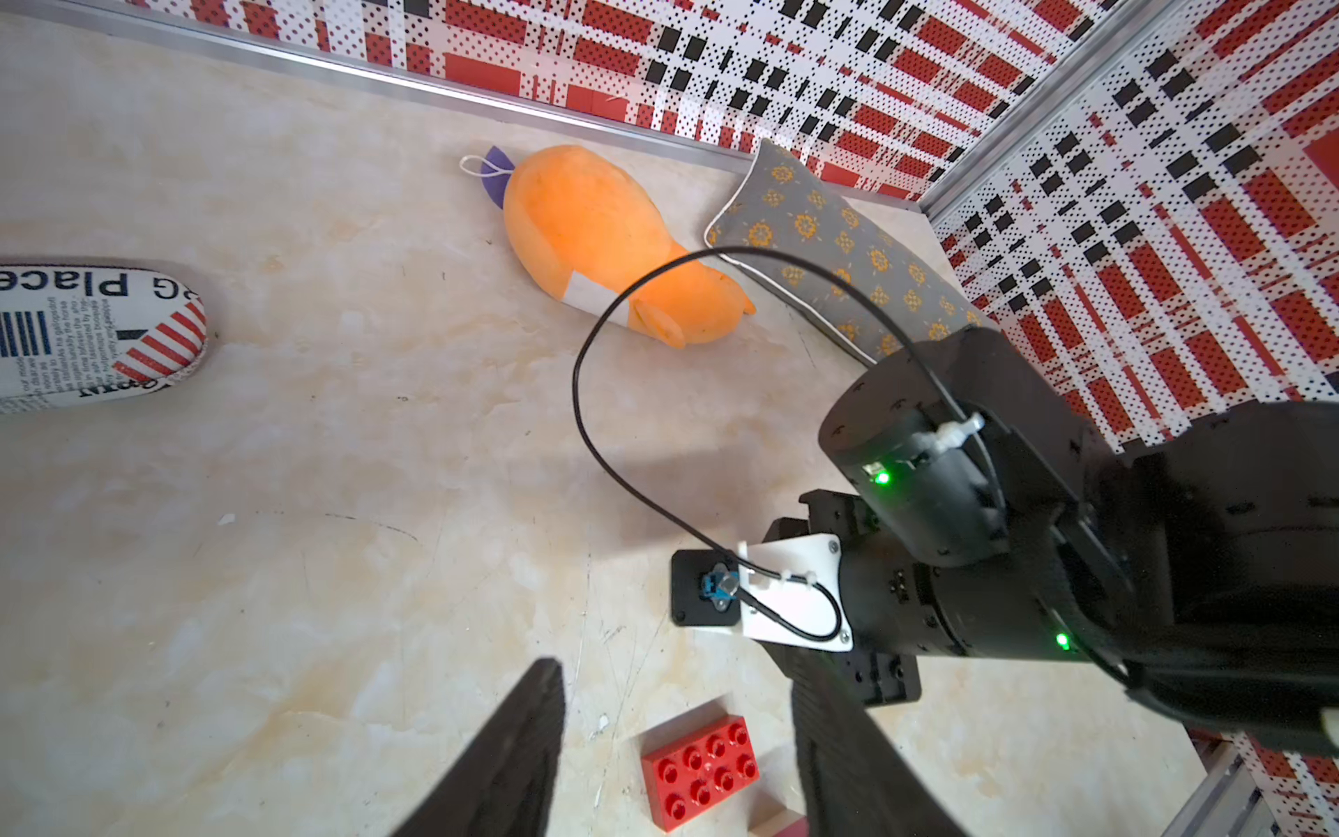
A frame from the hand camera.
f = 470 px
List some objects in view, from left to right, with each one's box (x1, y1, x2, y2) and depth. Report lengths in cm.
- orange plush toy: [484, 146, 755, 348]; 30.5 cm
- red toy brick: [642, 716, 759, 832]; 26.3 cm
- gray patterned pillow: [704, 141, 994, 364]; 47.0 cm

